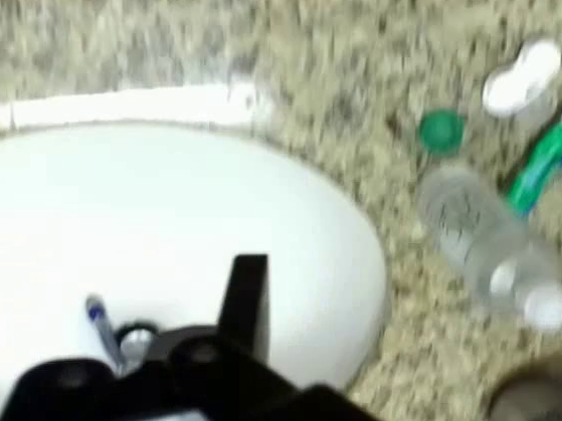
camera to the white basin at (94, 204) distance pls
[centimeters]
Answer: Its depth is about 54.9 cm.
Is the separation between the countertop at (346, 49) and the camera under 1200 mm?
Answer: Yes.
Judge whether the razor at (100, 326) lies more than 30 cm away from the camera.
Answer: Yes.
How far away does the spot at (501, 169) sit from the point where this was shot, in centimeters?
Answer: It's roughly 58.5 cm from the lens.
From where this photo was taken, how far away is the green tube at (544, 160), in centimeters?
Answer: Somewhere near 57.1 cm.
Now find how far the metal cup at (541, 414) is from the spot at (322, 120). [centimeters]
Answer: About 32.9 cm apart.
